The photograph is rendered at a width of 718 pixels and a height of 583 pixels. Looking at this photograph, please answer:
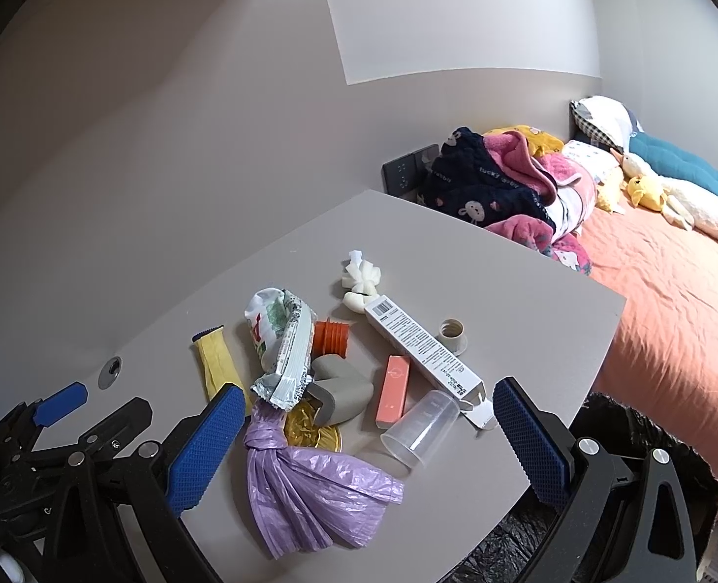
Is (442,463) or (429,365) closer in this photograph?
(442,463)

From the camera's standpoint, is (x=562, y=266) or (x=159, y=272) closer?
(x=562, y=266)

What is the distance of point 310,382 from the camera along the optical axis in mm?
222

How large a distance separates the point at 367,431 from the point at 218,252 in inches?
14.33

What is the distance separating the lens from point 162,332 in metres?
0.393

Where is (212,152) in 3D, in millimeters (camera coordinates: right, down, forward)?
(-213, -202, 368)

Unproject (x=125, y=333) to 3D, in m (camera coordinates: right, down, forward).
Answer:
(-0.387, 0.066, 0.386)

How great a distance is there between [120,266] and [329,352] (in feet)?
1.143

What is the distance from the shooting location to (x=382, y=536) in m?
0.170

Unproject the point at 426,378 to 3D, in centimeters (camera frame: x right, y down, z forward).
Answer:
(6.2, 8.0, 26.6)

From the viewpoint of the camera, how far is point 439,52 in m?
0.508

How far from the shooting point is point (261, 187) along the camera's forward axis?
44.6cm

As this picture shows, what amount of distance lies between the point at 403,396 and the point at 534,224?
0.383 metres

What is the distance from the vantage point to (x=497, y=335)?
280 mm

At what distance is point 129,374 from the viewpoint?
34.2 cm

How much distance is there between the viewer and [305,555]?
0.541ft

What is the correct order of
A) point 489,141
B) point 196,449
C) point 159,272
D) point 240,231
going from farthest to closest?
point 489,141
point 240,231
point 159,272
point 196,449

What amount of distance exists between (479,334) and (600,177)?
1.150m

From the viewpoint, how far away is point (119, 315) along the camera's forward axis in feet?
1.209

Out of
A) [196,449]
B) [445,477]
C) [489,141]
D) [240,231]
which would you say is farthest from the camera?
[489,141]

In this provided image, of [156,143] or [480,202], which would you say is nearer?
[156,143]

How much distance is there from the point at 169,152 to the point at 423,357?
1.357ft

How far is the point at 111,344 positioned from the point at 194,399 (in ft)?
0.786
